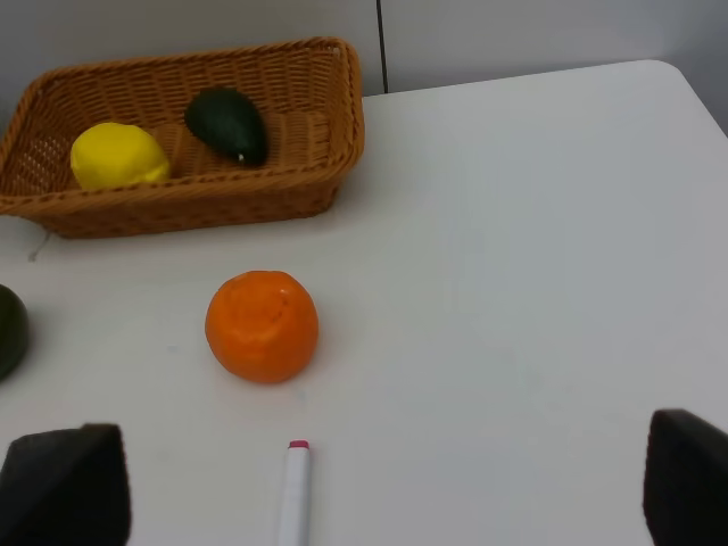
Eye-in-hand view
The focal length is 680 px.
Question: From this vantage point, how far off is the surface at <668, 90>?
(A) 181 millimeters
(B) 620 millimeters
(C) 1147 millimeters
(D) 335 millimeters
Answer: B

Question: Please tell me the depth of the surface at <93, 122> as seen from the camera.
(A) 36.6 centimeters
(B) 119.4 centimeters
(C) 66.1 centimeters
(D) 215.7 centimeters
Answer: C

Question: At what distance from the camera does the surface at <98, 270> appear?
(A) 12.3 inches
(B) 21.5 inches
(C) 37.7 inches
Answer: B

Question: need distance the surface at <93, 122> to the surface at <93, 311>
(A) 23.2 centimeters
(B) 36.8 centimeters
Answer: A

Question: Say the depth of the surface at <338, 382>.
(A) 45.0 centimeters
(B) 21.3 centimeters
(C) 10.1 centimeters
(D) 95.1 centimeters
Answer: A

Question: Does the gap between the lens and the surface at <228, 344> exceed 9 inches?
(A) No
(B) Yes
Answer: B

